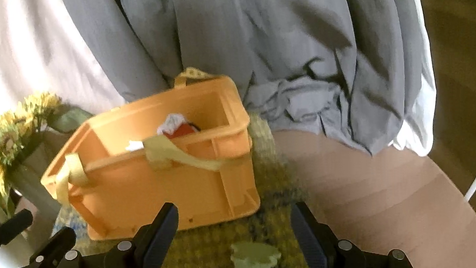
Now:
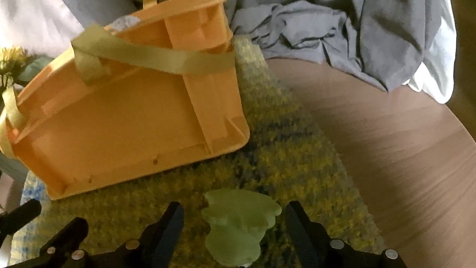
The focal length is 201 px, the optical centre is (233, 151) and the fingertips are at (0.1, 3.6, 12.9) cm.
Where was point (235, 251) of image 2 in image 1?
out of view
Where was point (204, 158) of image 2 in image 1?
[228, 219]
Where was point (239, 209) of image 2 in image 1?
[253, 253]
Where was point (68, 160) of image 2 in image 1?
[116, 212]
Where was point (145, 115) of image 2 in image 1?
[188, 190]
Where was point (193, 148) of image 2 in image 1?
[219, 212]
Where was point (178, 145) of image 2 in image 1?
[209, 210]
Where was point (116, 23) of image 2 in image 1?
[168, 122]
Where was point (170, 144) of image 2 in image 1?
[203, 209]
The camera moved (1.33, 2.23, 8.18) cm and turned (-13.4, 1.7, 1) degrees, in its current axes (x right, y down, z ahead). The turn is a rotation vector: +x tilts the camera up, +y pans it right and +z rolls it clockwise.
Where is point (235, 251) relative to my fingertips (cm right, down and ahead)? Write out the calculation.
Match in image 1: out of view, so can't triangulate
Estimated depth ≈ 11.9 cm
Right of the camera ≈ 0.1 cm
Down from the camera ≈ 6.5 cm
Offset = (right, down, depth) - fingertips = (0.1, 6.5, 11.9) - (0.1, 3.6, 12.9) = (0.0, 2.9, -1.0) cm
Would the fingertips close on that exact spot? no
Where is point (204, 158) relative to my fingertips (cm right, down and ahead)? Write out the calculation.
Match in image 1: (228, 219)
Lens distortion: small
Without the rotation = (228, 219) rotated by (13.4, -1.7, -1) degrees = (223, 170)
Disparity in x = 223 - 204 = 19 px
Pixels from centre = 223 - 233 = -10 px
Depth = (focal length * move right - pixels from centre * move ahead) / disparity = (201 * 1.33 - (-10) * 8.18) / 19 = (267.33 - (-81.8)) / 19 = 349.13 / 19 = 18.4 cm
Right of the camera = (x - centre x) * depth / focal length = (204 - 233) * 18.4 / 201 = -2.7 cm
Down from the camera = (y - centre y) * depth / focal length = (158 - 151) * 18.4 / 201 = 0.6 cm
Offset = (right, down, depth) - fingertips = (-2.7, 0.6, 18.4) - (0.1, 3.6, 12.9) = (-2.8, -3.0, 5.5) cm
Would the fingertips close on that exact spot? no
